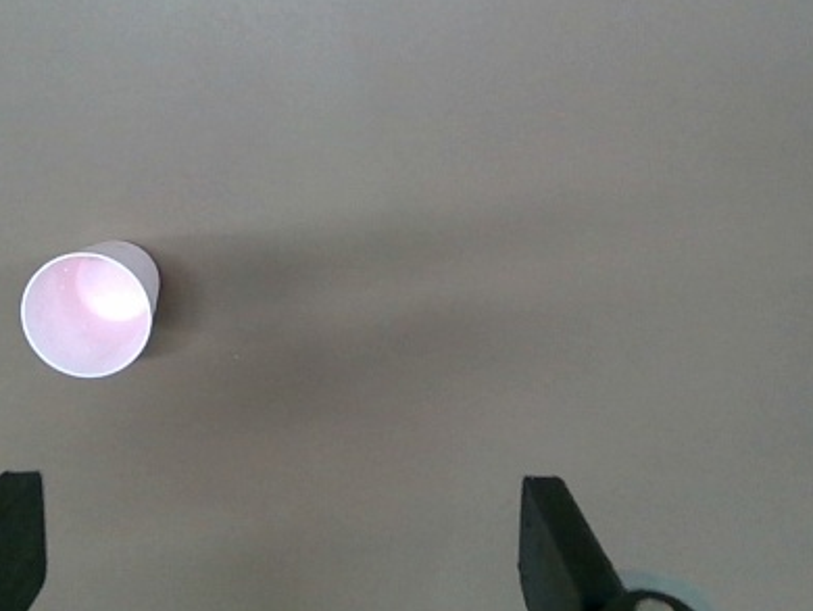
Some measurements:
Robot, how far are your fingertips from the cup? 41.2 cm
